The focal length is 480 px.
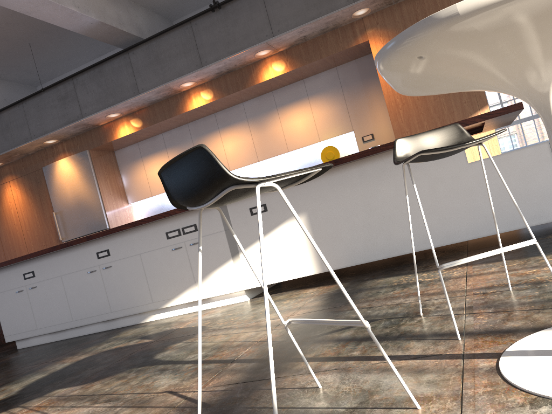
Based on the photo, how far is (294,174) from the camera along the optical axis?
126 cm

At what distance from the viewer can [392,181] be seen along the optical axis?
3684 millimetres

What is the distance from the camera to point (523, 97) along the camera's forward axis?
4.36 ft

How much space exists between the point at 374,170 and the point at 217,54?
313 cm

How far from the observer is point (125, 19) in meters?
6.13

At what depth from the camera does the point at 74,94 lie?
21.9 ft

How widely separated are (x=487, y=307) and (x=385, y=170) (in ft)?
5.84

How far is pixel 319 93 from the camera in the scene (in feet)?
21.5

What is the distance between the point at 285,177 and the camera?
4.06 feet

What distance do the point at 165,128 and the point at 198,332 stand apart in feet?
20.6

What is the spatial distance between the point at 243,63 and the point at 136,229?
280cm

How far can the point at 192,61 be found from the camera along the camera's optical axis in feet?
19.7

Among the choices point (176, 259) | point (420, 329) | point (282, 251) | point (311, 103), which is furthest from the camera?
point (311, 103)

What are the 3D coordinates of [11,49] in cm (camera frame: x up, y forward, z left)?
(238, 678, 404)

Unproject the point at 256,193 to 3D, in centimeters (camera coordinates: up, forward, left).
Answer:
(6, 118, 10)

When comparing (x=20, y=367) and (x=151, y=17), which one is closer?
(x=20, y=367)

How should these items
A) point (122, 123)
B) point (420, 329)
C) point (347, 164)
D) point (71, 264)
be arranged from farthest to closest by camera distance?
point (122, 123) > point (71, 264) > point (347, 164) > point (420, 329)

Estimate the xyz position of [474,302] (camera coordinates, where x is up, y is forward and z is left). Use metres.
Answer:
(-0.40, 2.23, -0.83)

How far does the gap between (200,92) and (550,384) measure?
6.07 metres

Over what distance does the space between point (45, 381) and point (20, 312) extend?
2.48 meters

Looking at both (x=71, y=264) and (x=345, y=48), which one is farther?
(x=345, y=48)

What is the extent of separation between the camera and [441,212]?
3.58 m

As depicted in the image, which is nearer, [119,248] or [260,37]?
[119,248]
